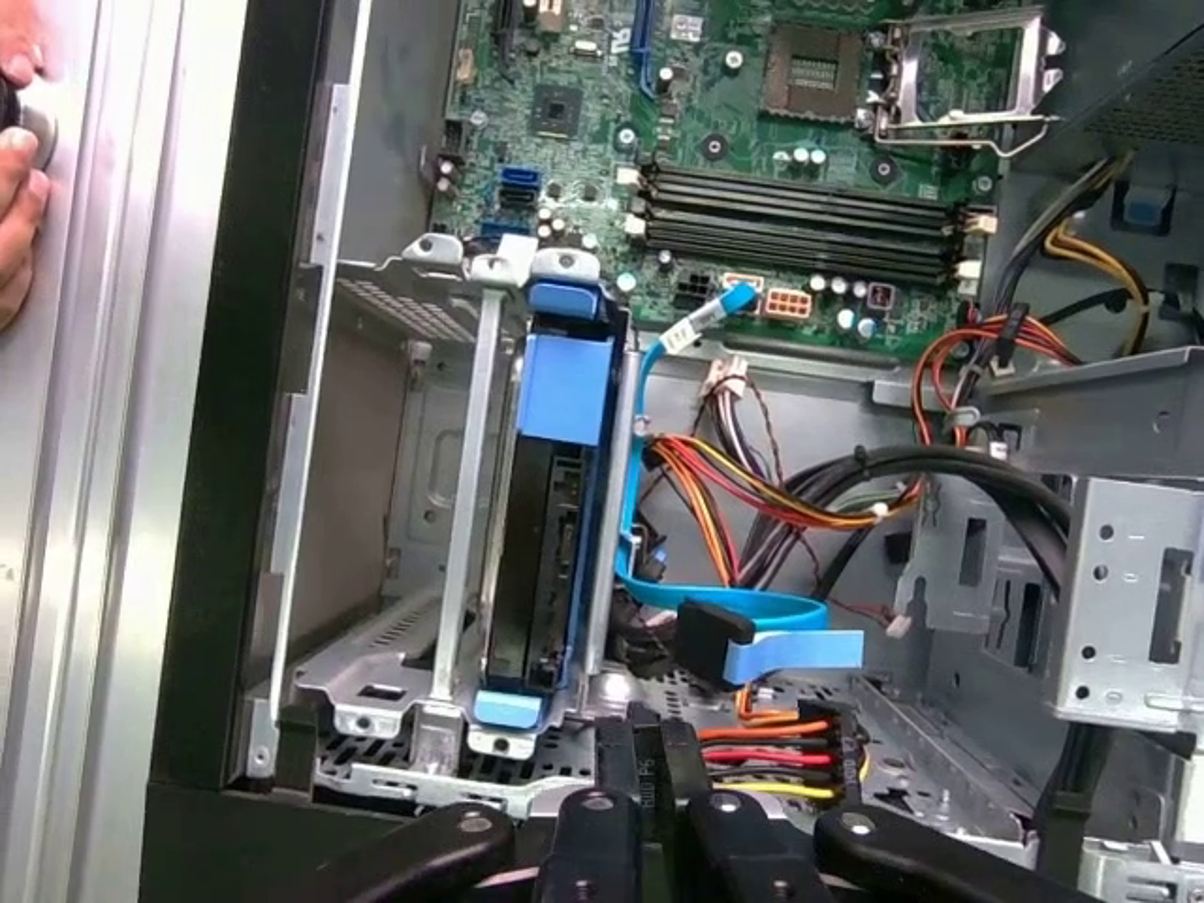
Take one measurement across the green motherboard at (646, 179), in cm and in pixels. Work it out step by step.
Physical span ≈ 24.2 cm
Edge pixels: (441, 179), (996, 179)
Span in the image = 996 − 441 = 555 px
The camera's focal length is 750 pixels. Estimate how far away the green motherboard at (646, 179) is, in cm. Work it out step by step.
Distance from the camera = focal length × physical span / span in the image = 750 × 24.2 / 555 = 32.7 cm
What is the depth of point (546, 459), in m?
0.19
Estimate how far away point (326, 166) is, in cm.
18.1
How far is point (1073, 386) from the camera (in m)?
0.25
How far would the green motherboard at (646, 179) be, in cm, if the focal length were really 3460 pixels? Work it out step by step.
Distance from the camera = focal length × physical span / span in the image = 3460 × 24.2 / 555 = 150.9 cm
